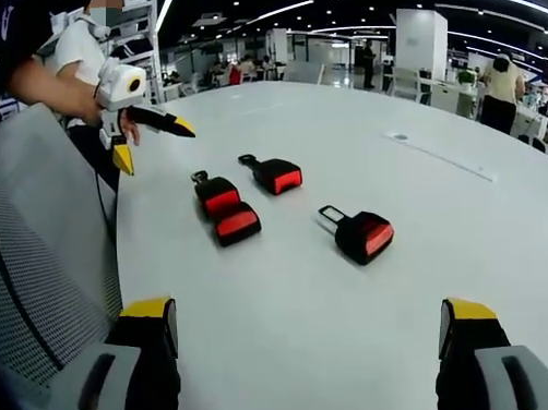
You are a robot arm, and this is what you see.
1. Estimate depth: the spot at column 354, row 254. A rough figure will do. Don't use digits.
Twenty-two centimetres
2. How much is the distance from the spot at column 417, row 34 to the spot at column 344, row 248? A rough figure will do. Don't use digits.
Five hundred forty-eight centimetres
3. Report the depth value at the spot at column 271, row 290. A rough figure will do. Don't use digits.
Twenty-one centimetres
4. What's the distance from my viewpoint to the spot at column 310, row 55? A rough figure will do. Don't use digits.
Five hundred forty-seven centimetres
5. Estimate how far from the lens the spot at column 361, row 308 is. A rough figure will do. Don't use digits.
Eighteen centimetres
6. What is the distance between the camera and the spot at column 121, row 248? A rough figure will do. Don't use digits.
Twenty-seven centimetres
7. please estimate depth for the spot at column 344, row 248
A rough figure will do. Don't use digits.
Twenty-three centimetres
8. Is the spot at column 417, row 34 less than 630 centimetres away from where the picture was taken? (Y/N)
Y
